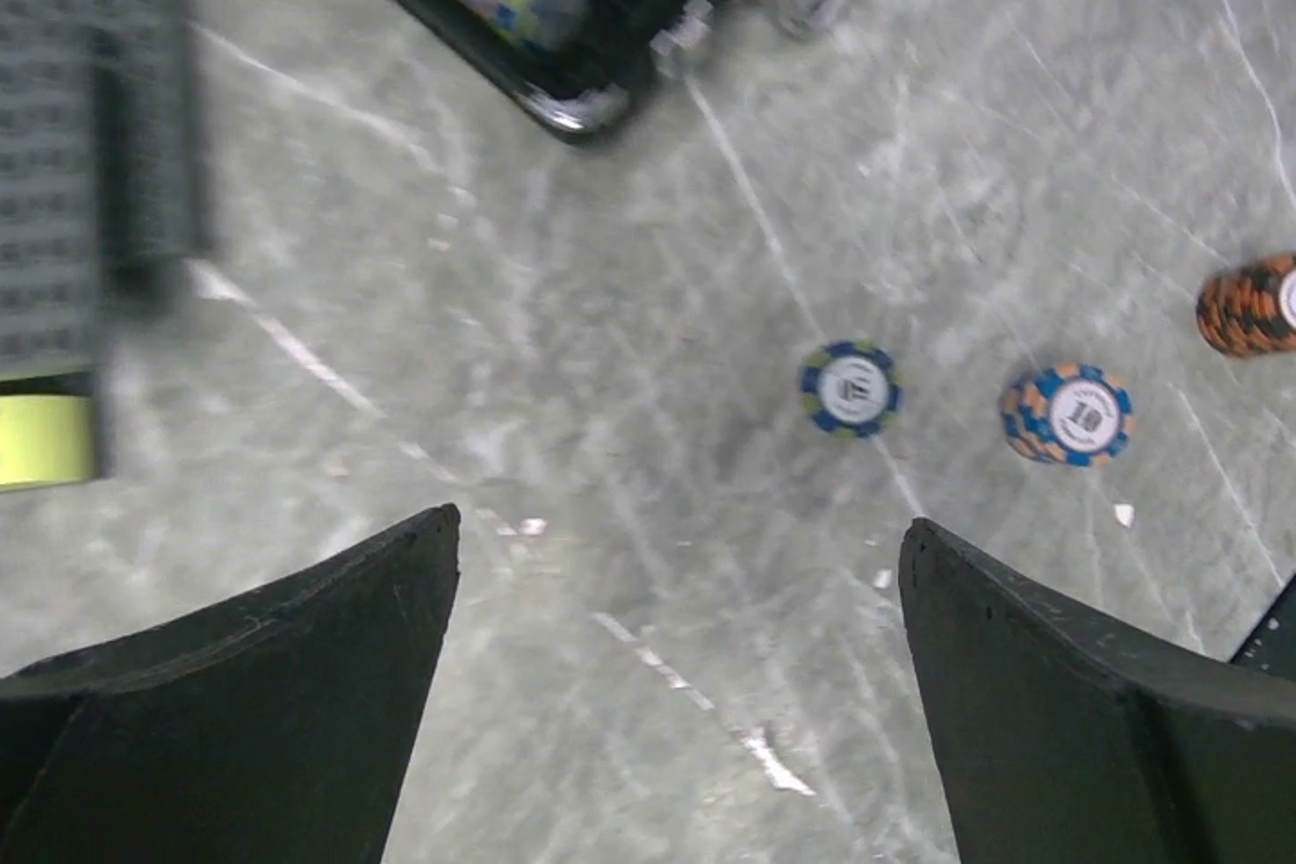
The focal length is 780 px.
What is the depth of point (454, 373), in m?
0.315
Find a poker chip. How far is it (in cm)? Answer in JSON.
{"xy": [852, 378], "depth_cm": 31.7}
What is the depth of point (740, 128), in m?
0.328
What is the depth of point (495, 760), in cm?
30.5
